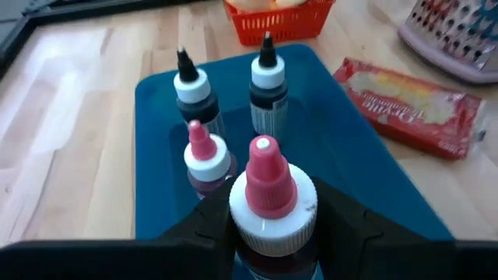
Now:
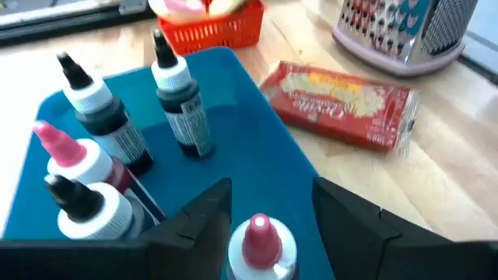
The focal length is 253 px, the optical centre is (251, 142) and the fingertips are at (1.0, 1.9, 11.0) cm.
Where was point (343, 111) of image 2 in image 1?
[412, 116]
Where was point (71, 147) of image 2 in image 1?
[209, 145]
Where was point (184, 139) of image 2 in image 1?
[264, 131]
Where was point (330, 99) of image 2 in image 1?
[399, 103]
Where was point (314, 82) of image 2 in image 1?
[382, 83]
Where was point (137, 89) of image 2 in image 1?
[221, 78]
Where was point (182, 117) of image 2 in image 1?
[270, 113]
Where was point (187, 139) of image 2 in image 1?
[268, 131]
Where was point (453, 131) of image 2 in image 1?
out of view
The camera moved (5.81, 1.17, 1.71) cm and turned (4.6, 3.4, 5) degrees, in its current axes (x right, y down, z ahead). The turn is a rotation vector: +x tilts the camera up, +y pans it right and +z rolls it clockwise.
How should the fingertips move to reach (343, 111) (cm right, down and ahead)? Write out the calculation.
Same point in image 1: (412, 116)
Lens distortion: small
Corrected for the turn = (412, 116) rotated by (-4.6, -3.4, -5) degrees = (389, 124)
Parallax in x = 389 - 343 = 46 px
Pixels from centre = 389 - 251 = 138 px
Depth = (focal length × move right - pixels from centre × move ahead) / parallax = (253 × 5.81 - 138 × 1.71) / 46 = (1469.93 - 235.98) / 46 = 1233.95 / 46 = 26.8 cm
Right of the camera = (x - centre x) × depth / focal length = (343 - 251) × 26.8 / 253 = 9.7 cm
Down from the camera = (y - centre y) × depth / focal length = (111 - 142) × 26.8 / 253 = -3.3 cm
From the fingertips = (right, down, depth) - fingertips = (9.7, -3.3, 26.8) - (1.0, 1.9, 11.0) = (8.7, -5.2, 15.8) cm
If I closed now, would that point be between the fingertips? no
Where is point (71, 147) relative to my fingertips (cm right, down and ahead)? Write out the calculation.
Same point in image 1: (209, 145)
Lens distortion: small
Corrected for the turn = (209, 145) rotated by (-4.6, -3.4, -5) degrees = (194, 170)
Parallax in x = 194 - 71 = 123 px
Pixels from centre = 194 - 251 = -57 px
Depth = (focal length × move right - pixels from centre × move ahead) / parallax = (253 × 5.81 - (-57) × 1.71) / 123 = (1469.93 - (-97.47)) / 123 = 1567.4 / 123 = 12.7 cm
Right of the camera = (x - centre x) × depth / focal length = (71 - 251) × 12.7 / 253 = -9.0 cm
Down from the camera = (y - centre y) × depth / focal length = (147 - 142) × 12.7 / 253 = 0.3 cm
From the fingertips = (right, down, depth) - fingertips = (-9.0, 0.3, 12.7) - (1.0, 1.9, 11.0) = (-10.0, -1.6, 1.7) cm
If I closed now, would that point be between the fingertips? no
